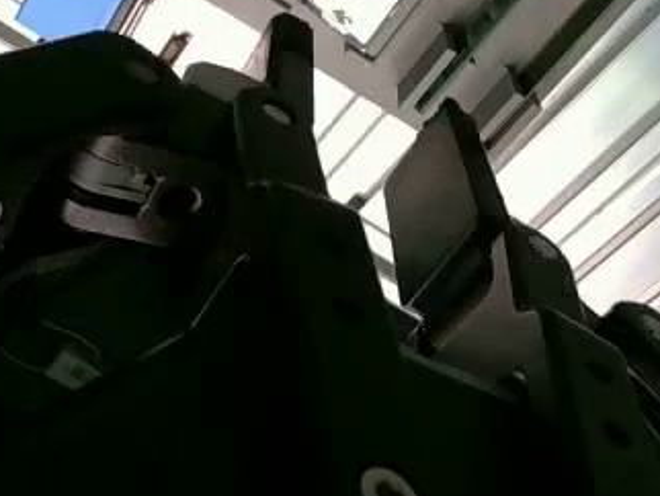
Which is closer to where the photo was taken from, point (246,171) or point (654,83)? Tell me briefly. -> Going with point (246,171).
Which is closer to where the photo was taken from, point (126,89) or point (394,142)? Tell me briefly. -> Going with point (126,89).
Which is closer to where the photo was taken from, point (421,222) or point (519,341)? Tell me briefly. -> Going with point (519,341).
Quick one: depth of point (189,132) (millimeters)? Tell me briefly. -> It's about 111 millimeters away.
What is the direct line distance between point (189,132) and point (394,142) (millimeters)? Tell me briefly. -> They're about 290 millimeters apart.
